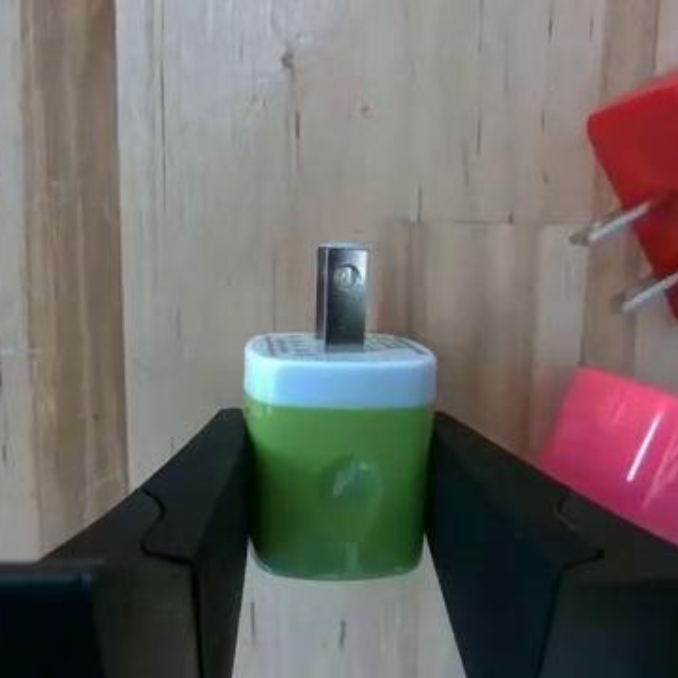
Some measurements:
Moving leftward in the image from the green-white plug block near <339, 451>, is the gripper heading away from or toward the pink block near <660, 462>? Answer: away from
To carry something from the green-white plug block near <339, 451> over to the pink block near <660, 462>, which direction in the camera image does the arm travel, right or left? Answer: right
